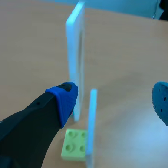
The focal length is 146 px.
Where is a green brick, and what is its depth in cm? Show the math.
Pixel: (73, 150)
Edges: (72, 160), (75, 129)
Apparent size = sqrt((75 - 72)^2 + (160 - 129)^2) = 31 px
True size ≈ 3.6 cm
Depth = focal length * true size / apparent size = 146 * 3.6 / 31 = 17.0 cm
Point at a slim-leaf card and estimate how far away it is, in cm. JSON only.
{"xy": [76, 53], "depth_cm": 12.8}
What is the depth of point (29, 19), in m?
0.375
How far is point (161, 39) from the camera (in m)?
0.380
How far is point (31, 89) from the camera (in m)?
0.235
